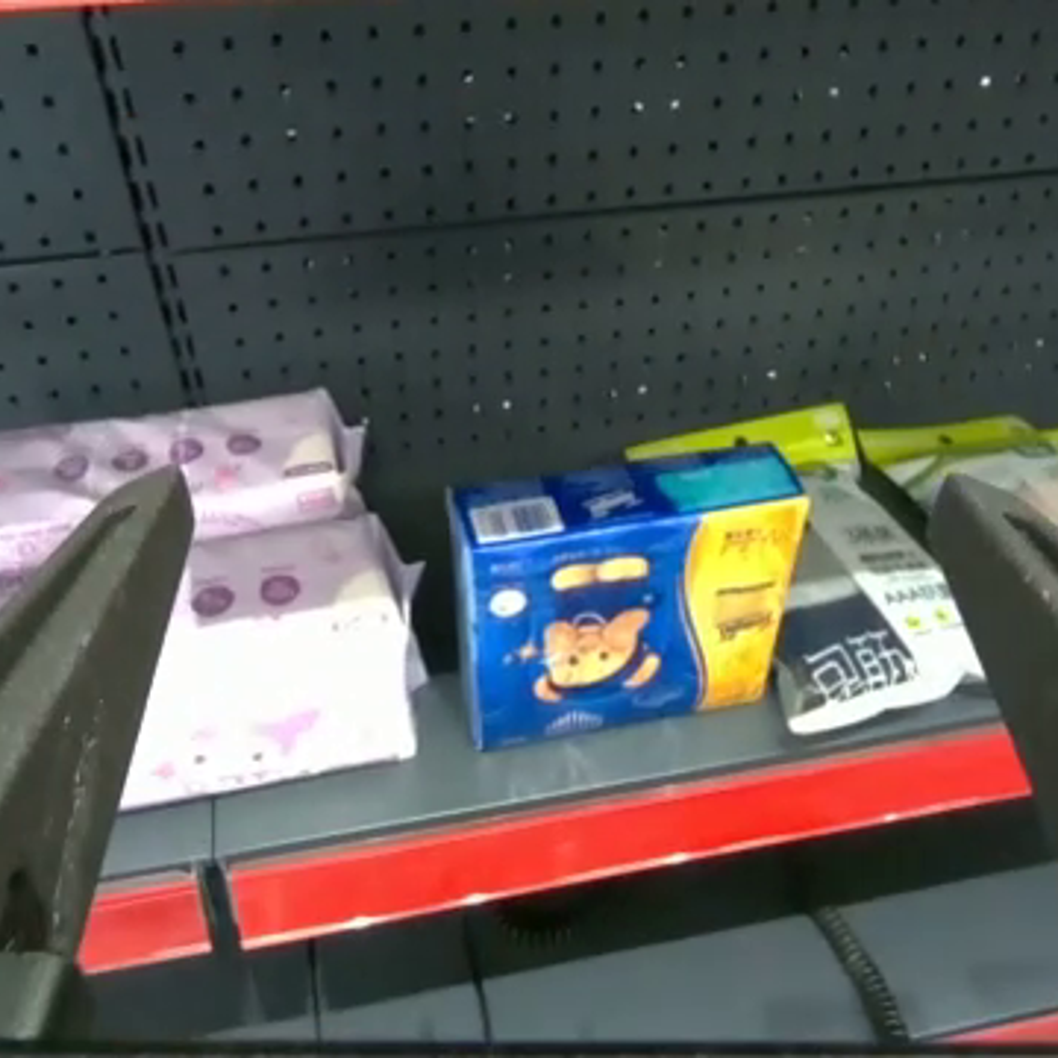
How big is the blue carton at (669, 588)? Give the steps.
Real size: about 16.2 cm
Opposite edges: (460, 620), (788, 570)
Apparent size = sqrt((788 - 460)^2 + (620 - 570)^2) = 332 px
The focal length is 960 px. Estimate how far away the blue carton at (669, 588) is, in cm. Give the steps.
Depth = focal length * real size / apparent size = 960 * 16.2 / 332 = 46.8 cm
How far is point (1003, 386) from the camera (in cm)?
71.4
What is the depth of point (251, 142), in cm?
52.5
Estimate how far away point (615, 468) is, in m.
0.457
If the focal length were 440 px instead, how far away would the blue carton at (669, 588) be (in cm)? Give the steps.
Depth = focal length * real size / apparent size = 440 * 16.2 / 332 = 21.5 cm
